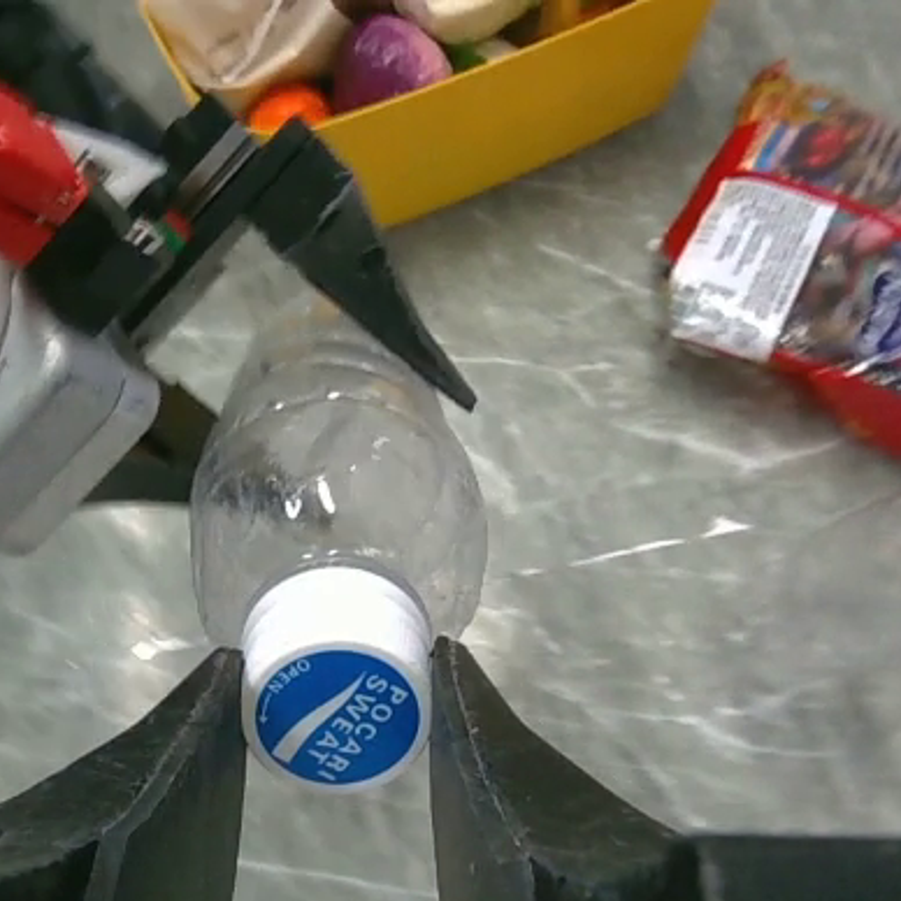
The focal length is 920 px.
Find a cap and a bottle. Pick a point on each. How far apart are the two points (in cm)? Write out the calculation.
Cap: at (340, 639), depth ≈ 13.3 cm
Bottle: at (340, 516), depth ≈ 17.2 cm
Difference across the image ≈ 1.9 cm
Depth difference = 17.2 - 13.3 = 3.9 cm
Distance = √(difference across the image² + depth difference²) = √(1.9² + 3.9²) = 4.3 cm
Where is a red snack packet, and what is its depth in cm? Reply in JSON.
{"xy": [851, 254], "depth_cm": 46.3}
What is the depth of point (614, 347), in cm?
51.7
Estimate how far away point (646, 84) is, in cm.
51.5
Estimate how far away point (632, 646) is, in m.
0.466
